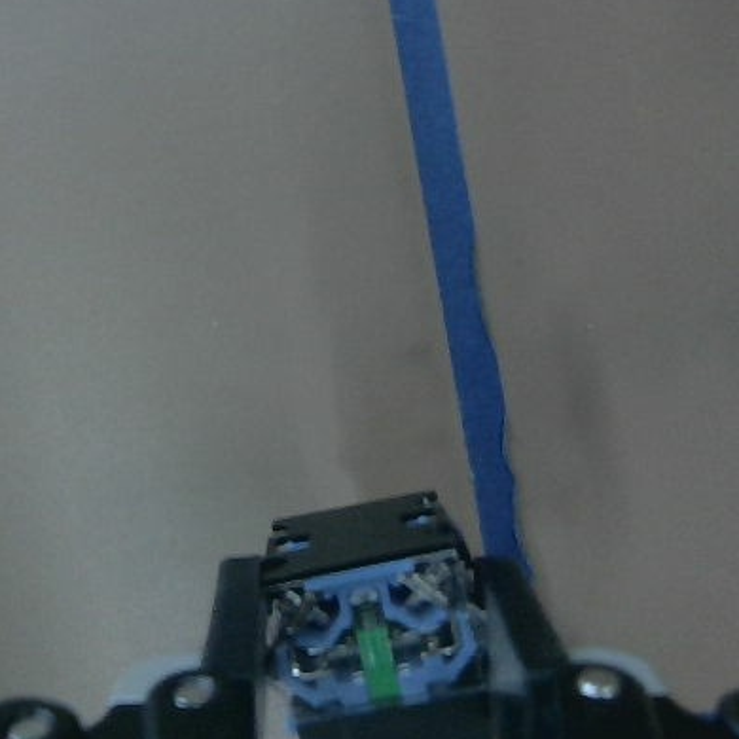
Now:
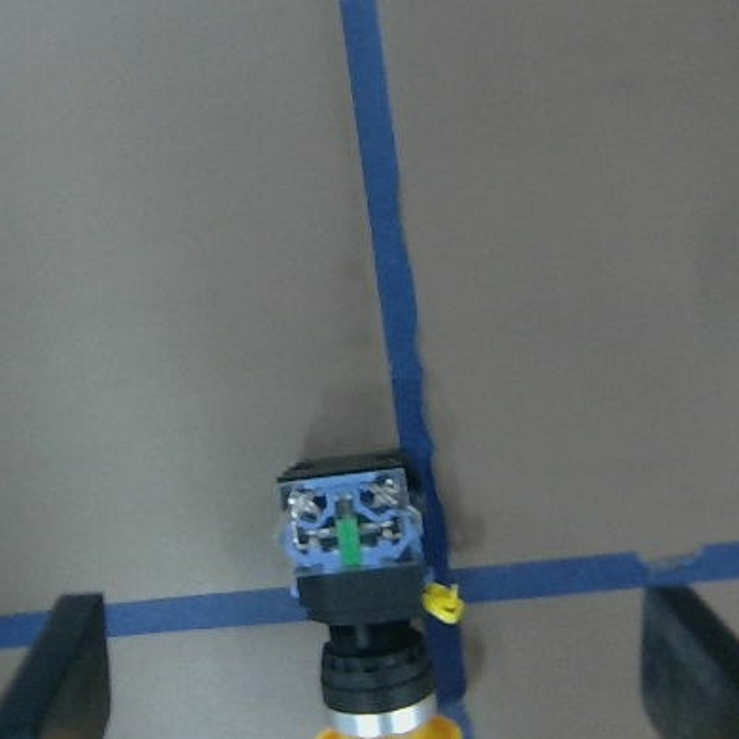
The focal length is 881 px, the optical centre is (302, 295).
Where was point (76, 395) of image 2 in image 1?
[78, 516]
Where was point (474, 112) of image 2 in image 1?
[569, 152]
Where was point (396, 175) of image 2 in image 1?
[473, 234]
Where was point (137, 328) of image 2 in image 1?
[151, 432]
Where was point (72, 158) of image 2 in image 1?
[65, 222]
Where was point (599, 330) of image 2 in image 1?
out of view
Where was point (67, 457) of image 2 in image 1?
[69, 594]
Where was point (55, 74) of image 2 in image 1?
[40, 120]
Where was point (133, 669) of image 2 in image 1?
out of view
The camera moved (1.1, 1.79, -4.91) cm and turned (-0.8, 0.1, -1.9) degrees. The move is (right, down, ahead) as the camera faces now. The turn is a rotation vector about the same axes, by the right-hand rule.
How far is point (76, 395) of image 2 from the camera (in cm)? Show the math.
Same point in image 1: (78, 516)
Lens distortion: small
Without the rotation = (78, 516) rotated by (0.8, -0.1, 1.9) degrees = (70, 496)
Shift in y = 496 - 395 = 101 px
Pixels from centre = 496 - 295 = 201 px
Depth = (focal length · move down - pixels from centre · move ahead) / shift = (881 · 1.79 - 201 · (-4.91)) / 101 = (1576.99 - (-986.91)) / 101 = 2563.9 / 101 = 25.4 cm
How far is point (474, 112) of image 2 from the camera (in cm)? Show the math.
Same point in image 1: (569, 152)
Lens distortion: small
Without the rotation = (569, 152) rotated by (0.8, -0.1, 1.9) degrees = (573, 148)
Shift in x = 573 - 474 = 99 px
Pixels from centre = 573 - 302 = 271 px
Depth = (focal length · move right - pixels from centre · move ahead) / shift = (881 · 1.1 - 271 · (-4.91)) / 99 = (969.1 - (-1330.61)) / 99 = 2299.71 / 99 = 23.2 cm
